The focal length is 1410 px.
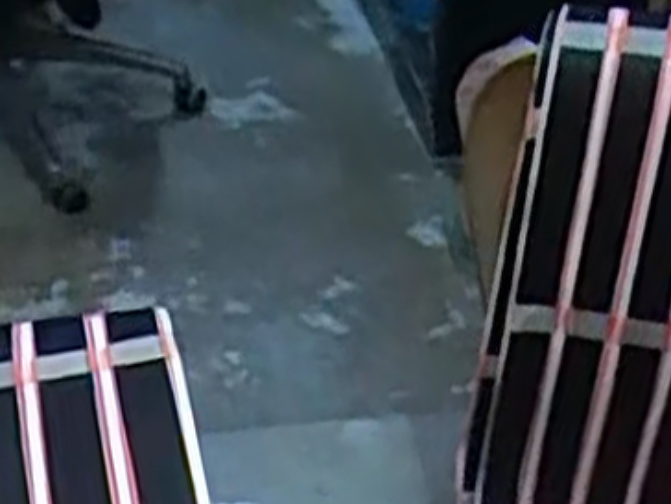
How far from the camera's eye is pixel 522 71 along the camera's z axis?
95.5 cm

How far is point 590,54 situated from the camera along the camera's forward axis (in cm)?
84.6

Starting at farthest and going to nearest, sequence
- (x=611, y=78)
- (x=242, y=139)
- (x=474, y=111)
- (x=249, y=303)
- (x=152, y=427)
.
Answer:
(x=242, y=139)
(x=249, y=303)
(x=474, y=111)
(x=611, y=78)
(x=152, y=427)

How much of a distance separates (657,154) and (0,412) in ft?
1.362

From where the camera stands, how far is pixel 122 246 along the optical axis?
204.5cm

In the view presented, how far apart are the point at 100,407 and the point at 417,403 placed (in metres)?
1.191

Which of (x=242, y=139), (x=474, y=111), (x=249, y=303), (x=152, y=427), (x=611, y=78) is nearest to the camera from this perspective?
(x=152, y=427)

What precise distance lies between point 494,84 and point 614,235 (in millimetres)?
176

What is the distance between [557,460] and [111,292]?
1.259 metres

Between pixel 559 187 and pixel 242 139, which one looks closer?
pixel 559 187

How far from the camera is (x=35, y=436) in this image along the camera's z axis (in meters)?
0.671

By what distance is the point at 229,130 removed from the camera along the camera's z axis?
2.513m

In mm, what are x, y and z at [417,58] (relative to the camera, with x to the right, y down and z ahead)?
(147, -346, 2528)

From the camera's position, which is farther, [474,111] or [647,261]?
[474,111]

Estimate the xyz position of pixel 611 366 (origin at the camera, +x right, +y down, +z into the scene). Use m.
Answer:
(0.175, 0.073, 0.888)

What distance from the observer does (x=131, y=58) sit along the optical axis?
2.706 metres

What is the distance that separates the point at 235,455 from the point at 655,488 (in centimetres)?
74.9

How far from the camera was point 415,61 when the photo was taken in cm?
253.2

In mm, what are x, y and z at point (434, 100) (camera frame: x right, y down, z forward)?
(170, -260, 2427)

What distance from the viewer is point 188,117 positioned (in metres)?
2.482

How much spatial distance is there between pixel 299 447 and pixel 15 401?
982 mm

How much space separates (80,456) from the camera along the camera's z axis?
2.241 feet
